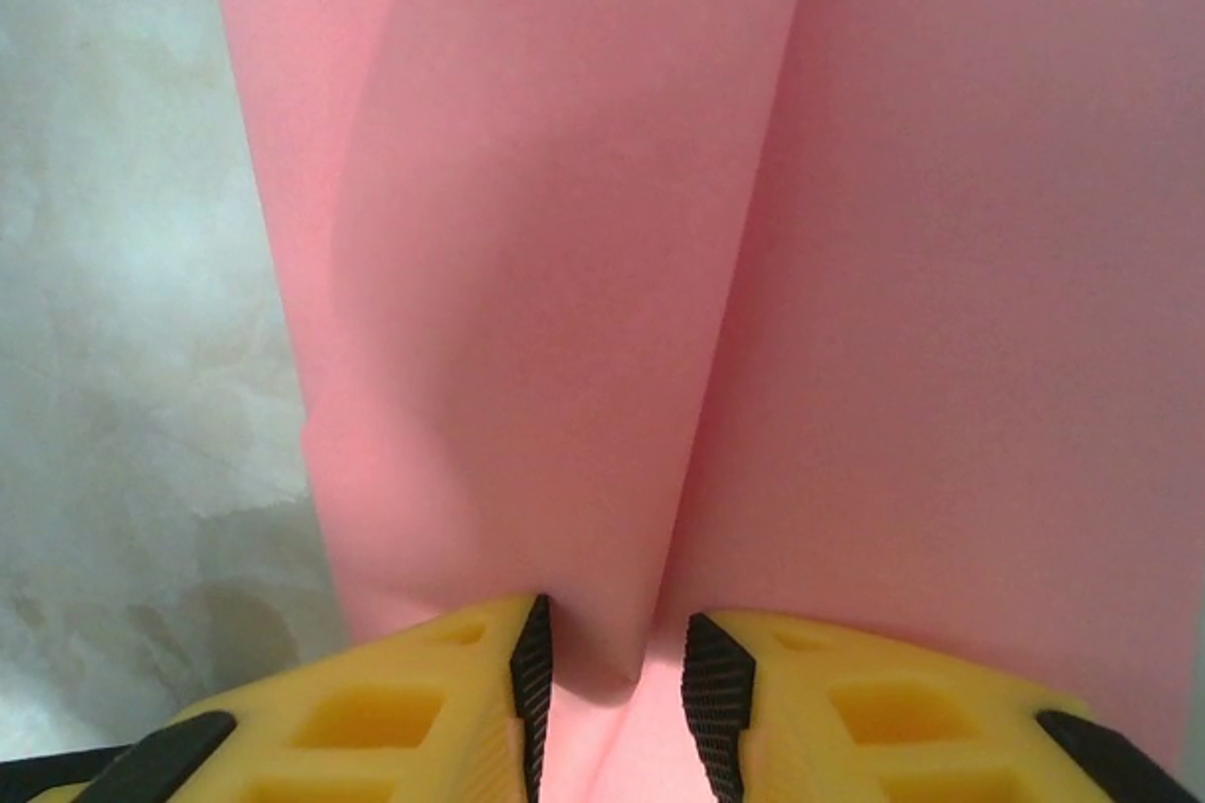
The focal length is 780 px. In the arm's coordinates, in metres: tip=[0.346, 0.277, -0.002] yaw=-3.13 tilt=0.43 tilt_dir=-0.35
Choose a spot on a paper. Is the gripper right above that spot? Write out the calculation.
Paper: pixel (762, 224)
Spot straight below the gripper: (638, 630)
Gap right in the image ≈ 0.015 m
Gap up in the image ≈ 0.051 m
Image right, in the arm's axes = (cos(yaw), sin(yaw)) = (cos(-3.13), sin(-3.13)) = (-1.000, -0.012)
Image up, in the arm's axes = (-sin(yaw), cos(yaw)) = (0.012, -1.000)
Move = gap right × image right + gap up × image up = 0.015 × (-1.000, -0.012) + 0.051 × (0.012, -1.000) = (-0.014, -0.051) m
Goal = tip + move = (0.346, 0.277) + (-0.014, -0.051) = (0.332, 0.226) m
Length of the move = √((-0.014)² + (-0.051)²) = 0.053 m
Lined up (within 0.02 m)? 0.053 ≥ 0.02, so no
